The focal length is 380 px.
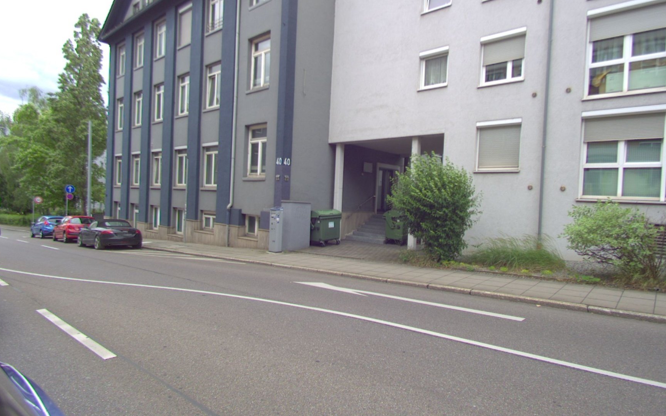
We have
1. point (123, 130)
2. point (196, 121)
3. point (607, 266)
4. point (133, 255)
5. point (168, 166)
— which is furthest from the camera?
point (123, 130)

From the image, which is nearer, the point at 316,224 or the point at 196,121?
the point at 316,224

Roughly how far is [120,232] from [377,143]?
39.7ft

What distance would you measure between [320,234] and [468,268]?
21.6ft

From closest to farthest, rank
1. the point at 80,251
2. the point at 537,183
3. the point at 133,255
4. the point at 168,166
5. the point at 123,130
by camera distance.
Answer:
the point at 537,183, the point at 133,255, the point at 80,251, the point at 168,166, the point at 123,130

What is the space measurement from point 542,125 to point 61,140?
42343 mm

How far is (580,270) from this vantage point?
938 centimetres

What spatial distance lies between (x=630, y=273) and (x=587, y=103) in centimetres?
485

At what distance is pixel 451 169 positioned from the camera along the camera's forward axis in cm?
1063

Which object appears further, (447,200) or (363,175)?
(363,175)

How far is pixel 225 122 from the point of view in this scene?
58.0 ft

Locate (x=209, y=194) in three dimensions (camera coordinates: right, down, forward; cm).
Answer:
(-603, -63, 1887)

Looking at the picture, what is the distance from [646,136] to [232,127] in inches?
583

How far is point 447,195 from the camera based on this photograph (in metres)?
10.4

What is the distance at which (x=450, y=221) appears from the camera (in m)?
10.4

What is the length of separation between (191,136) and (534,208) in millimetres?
16089

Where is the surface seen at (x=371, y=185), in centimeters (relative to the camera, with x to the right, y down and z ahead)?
(195, -113, 1952)

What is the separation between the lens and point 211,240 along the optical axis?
18.2 metres

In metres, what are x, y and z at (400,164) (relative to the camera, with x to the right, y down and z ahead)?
(3.82, -2.36, 21.53)

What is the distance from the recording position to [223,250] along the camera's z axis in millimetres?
16572

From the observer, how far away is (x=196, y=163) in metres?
19.4

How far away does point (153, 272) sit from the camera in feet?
33.8

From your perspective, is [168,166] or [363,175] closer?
[363,175]
